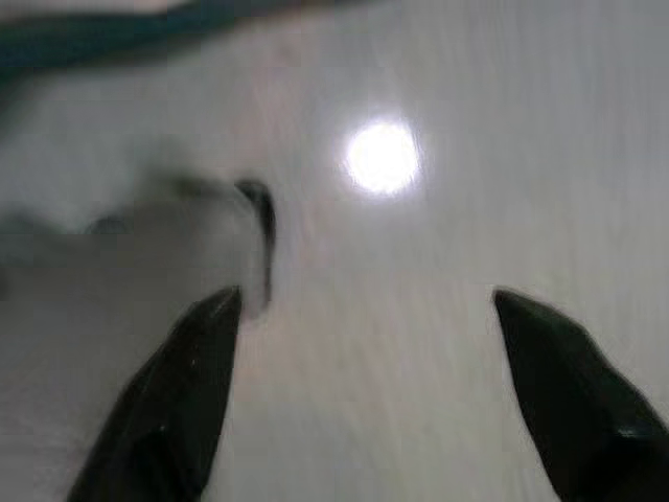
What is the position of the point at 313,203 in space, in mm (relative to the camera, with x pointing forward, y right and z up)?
(607, -32, 61)

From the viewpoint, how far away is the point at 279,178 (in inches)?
23.44

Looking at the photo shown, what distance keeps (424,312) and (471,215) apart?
163mm

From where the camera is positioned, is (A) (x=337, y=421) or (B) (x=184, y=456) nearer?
(B) (x=184, y=456)

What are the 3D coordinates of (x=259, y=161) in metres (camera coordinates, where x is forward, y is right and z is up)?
(0.589, -0.105, 0.117)

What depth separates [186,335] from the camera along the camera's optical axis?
0.09 m

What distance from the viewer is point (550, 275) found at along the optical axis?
0.67 metres

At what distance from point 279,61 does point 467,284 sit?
1.400ft

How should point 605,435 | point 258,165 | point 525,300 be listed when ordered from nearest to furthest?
1. point 605,435
2. point 525,300
3. point 258,165

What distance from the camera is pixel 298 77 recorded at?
582mm

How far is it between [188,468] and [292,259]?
542mm

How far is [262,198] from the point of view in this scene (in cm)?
59.6

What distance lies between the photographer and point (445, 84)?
0.61m

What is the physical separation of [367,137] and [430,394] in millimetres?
413

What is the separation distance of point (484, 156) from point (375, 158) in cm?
16.6

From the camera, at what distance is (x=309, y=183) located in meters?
0.60

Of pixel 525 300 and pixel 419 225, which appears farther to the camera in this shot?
pixel 419 225

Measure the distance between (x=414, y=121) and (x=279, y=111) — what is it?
0.19 m

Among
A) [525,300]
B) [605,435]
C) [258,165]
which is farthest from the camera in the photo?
[258,165]

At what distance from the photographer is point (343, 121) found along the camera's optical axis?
59.8 centimetres

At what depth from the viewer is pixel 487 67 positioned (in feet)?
2.02

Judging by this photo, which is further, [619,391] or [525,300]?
[525,300]

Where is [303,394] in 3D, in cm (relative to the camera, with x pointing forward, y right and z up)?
(65.1, -4.9, -22.9)
